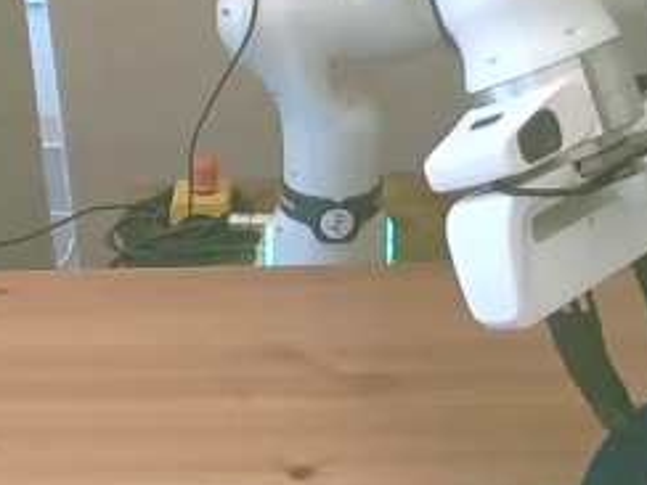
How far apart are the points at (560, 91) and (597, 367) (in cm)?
15.6
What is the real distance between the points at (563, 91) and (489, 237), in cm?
8.7
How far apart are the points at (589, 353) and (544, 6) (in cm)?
19.2
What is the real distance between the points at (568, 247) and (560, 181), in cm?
3.7
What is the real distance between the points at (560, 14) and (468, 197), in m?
0.106
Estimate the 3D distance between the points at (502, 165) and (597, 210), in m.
0.086
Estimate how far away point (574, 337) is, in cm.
59.3
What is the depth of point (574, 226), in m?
0.580
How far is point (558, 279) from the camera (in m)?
0.571
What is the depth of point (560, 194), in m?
0.579
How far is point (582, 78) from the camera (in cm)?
55.7
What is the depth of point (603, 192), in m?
0.597
